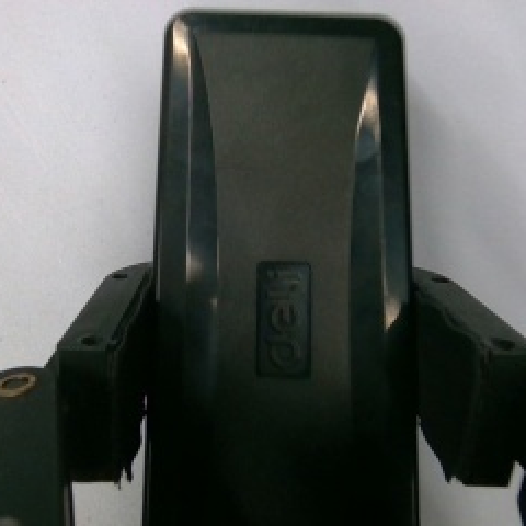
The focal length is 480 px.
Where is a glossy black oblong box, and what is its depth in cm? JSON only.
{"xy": [281, 419], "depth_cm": 7.6}
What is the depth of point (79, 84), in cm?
12.8
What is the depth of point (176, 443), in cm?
7.5
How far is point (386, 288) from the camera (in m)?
0.08
